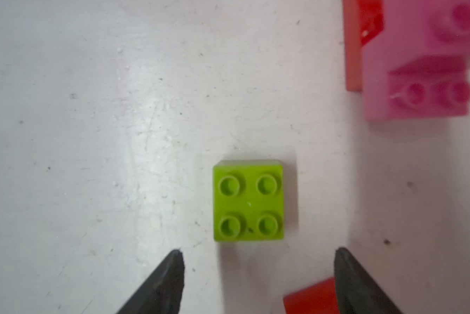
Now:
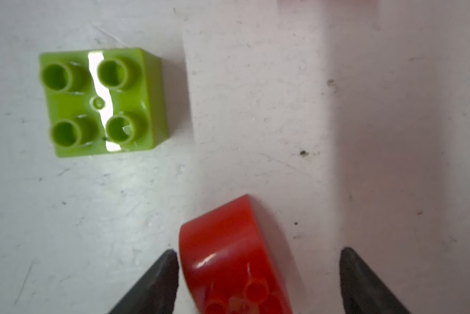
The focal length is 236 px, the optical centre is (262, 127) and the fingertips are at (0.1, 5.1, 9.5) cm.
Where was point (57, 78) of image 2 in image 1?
[226, 185]
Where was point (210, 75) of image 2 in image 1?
[313, 174]
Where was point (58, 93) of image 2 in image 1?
[228, 198]
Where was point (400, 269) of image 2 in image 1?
out of view
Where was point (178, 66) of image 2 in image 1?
[290, 167]
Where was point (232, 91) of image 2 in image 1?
[330, 188]
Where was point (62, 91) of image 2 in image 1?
[231, 197]
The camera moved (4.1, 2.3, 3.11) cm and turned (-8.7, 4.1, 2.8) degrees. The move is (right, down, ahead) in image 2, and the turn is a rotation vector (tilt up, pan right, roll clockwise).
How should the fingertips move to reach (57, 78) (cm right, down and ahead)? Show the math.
Same point in image 1: (226, 185)
Lens distortion: small
Corrected for the turn = (226, 185) rotated by (8.7, -4.1, -2.8) degrees = (212, 151)
Parallax in x = 212 - 57 = 155 px
Pixels from centre = 212 - 262 = -50 px
Depth = (focal length * move right - pixels from centre * move ahead) / parallax = (236 * 4.1 - (-50) * 3.11) / 155 = (967.6 - (-155.5)) / 155 = 1123.1 / 155 = 7.2 cm
Right of the camera = (x - centre x) * depth / focal length = (57 - 262) * 7.2 / 236 = -6.3 cm
Down from the camera = (y - centre y) * depth / focal length = (78 - 127) * 7.2 / 236 = -1.5 cm
Offset = (right, down, depth) - fingertips = (-6.3, -1.5, 7.2) - (0.1, 5.1, 9.5) = (-6.4, -6.6, -2.3) cm
Would the fingertips close on that exact spot? no
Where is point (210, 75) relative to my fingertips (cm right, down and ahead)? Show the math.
Same point in image 1: (313, 174)
Lens distortion: small
Corrected for the turn = (313, 174) rotated by (8.7, -4.1, -2.8) degrees = (296, 135)
Parallax in x = 296 - 210 = 86 px
Pixels from centre = 296 - 262 = 34 px
Depth = (focal length * move right - pixels from centre * move ahead) / parallax = (236 * 4.1 - 34 * 3.11) / 86 = (967.6 - 105.74) / 86 = 861.86 / 86 = 10.0 cm
Right of the camera: about -2.2 cm
Down from the camera: about -2.0 cm
Offset = (right, down, depth) - fingertips = (-2.2, -2.0, 10.0) - (0.1, 5.1, 9.5) = (-2.3, -7.1, 0.5) cm
Would the fingertips close on that exact spot? no
